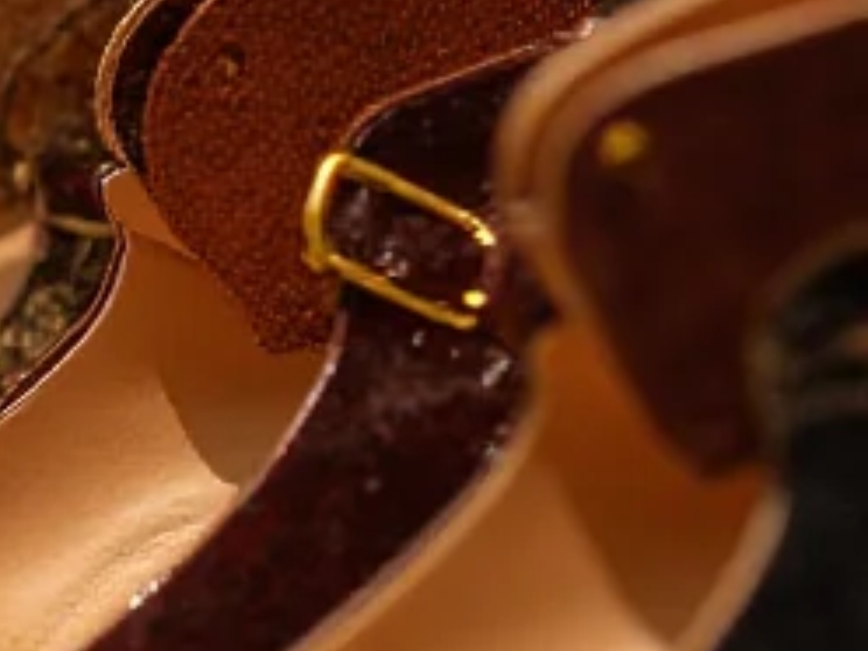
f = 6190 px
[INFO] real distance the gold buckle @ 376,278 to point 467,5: 5 cm
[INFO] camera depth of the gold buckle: 79 cm
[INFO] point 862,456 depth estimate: 72 cm
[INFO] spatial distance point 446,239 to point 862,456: 8 cm
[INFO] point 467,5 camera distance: 82 cm
